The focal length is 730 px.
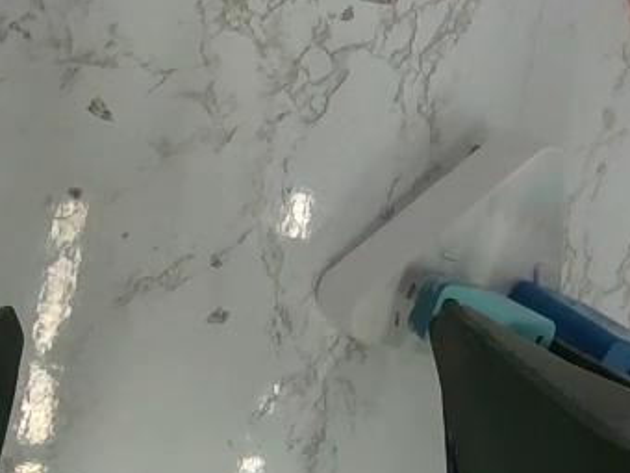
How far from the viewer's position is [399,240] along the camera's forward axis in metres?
0.341

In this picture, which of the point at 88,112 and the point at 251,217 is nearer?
the point at 88,112

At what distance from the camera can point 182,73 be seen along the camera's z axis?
0.291 m

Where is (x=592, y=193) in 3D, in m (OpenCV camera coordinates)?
(0.168, -0.026, 0.464)

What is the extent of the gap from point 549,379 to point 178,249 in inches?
8.54

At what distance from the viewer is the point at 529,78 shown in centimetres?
41.5

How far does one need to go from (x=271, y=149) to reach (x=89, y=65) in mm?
89

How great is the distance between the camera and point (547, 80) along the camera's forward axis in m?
0.424

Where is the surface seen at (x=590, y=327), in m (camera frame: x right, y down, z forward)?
(0.121, 0.040, 0.335)

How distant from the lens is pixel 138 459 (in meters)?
0.307

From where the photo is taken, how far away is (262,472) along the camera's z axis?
34.8 cm

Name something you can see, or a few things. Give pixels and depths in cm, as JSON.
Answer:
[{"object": "white block", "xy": [445, 242], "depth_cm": 33.8}]

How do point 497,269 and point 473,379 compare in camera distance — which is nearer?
point 473,379

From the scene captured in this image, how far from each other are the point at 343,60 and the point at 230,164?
0.075 m

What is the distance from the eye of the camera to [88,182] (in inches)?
10.83

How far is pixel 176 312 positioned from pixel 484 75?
0.207m

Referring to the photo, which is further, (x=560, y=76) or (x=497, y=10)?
(x=560, y=76)

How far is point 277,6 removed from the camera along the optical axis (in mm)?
313
